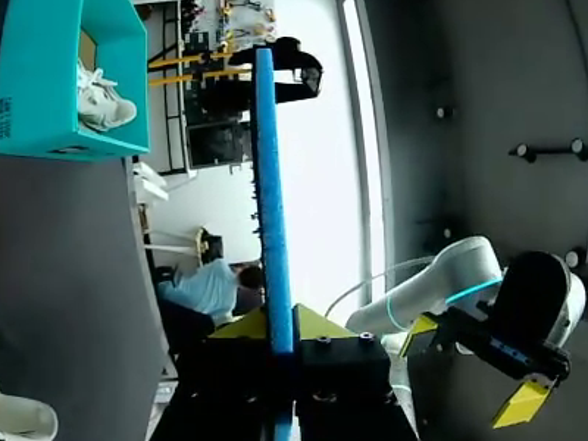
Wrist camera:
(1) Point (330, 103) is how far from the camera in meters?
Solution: 3.23
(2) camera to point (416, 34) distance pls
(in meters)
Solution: 2.87
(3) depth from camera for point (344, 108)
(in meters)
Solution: 3.29
